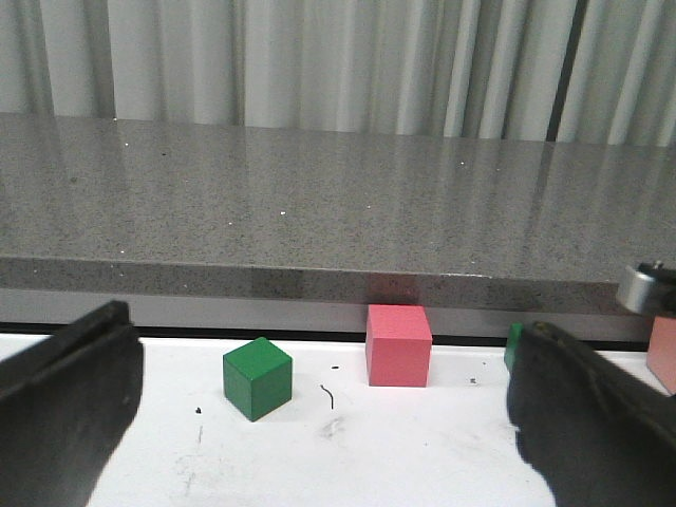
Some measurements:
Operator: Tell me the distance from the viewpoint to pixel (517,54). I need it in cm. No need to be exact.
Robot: 106 cm
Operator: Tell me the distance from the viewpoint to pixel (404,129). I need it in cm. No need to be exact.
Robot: 111 cm
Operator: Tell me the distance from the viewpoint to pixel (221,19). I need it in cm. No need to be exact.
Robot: 103 cm
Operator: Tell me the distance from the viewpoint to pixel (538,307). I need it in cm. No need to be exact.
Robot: 58 cm
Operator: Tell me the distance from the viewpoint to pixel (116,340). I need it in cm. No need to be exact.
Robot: 9 cm
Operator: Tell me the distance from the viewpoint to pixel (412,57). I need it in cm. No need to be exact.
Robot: 104 cm
